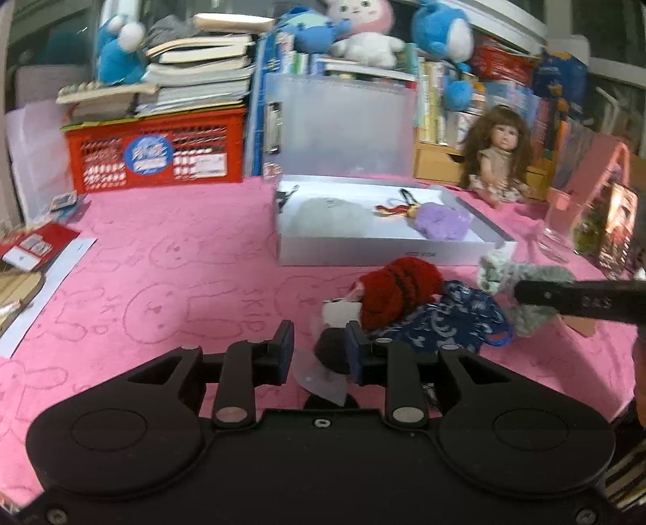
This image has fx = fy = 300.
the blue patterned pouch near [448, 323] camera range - 19 centimeters.
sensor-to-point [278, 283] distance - 28 centimeters.
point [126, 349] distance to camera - 18 centimeters.
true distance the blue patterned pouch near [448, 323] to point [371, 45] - 64 centimeters.
